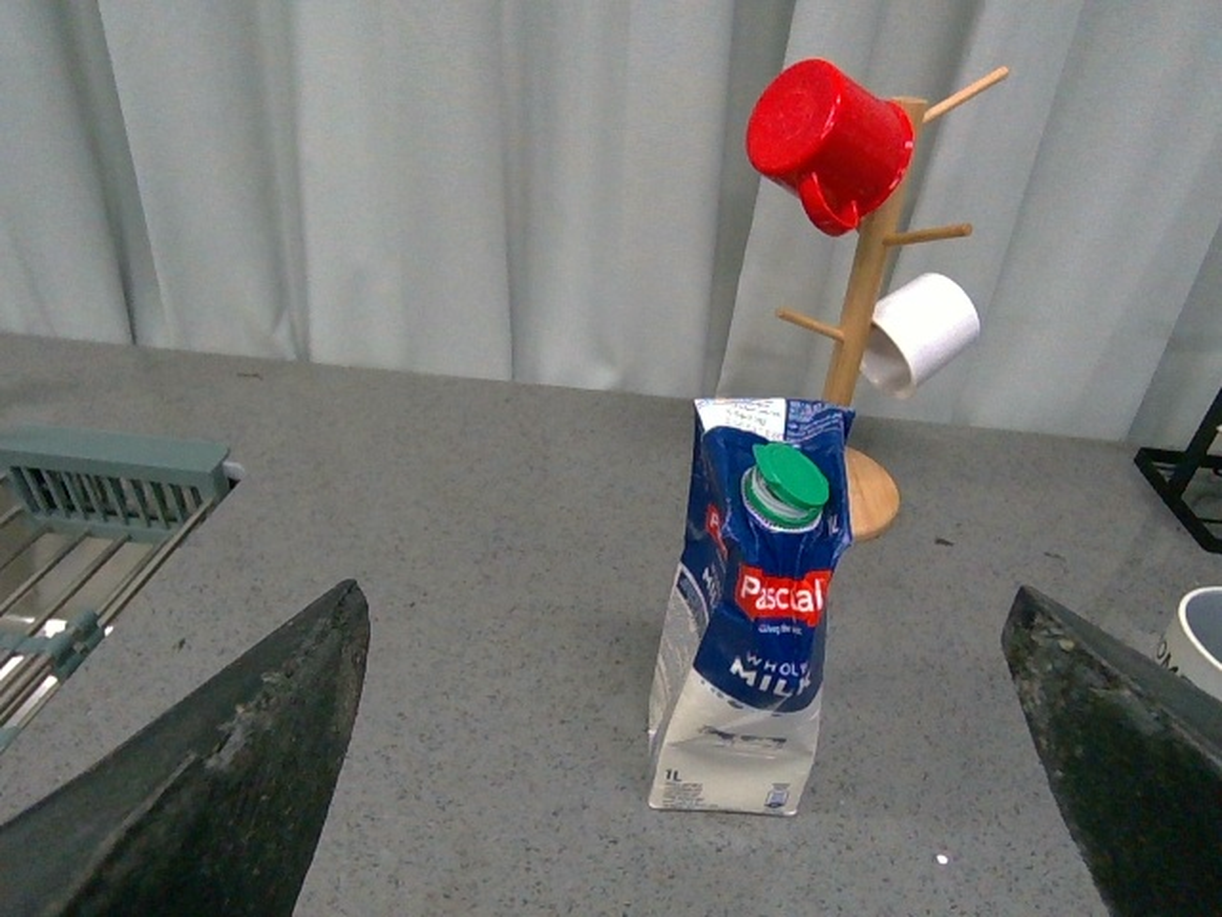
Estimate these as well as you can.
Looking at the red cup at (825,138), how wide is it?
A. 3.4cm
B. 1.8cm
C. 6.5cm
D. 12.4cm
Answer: C.
